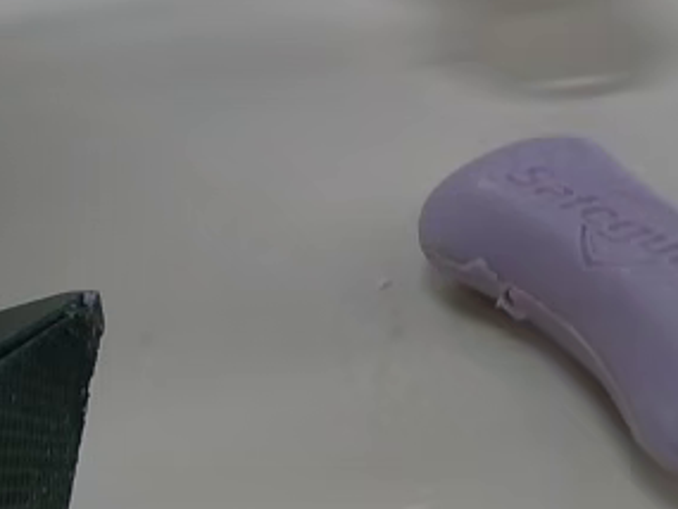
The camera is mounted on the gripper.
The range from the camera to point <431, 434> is 170 millimetres.
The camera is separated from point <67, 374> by 91 millimetres.
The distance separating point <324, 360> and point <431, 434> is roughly 28 millimetres.
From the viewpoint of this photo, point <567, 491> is 159 millimetres away.
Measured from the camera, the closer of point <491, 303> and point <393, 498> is point <393, 498>.
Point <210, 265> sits 208 millimetres from the camera.
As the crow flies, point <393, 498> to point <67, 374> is 83 millimetres.
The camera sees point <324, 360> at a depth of 186 millimetres.
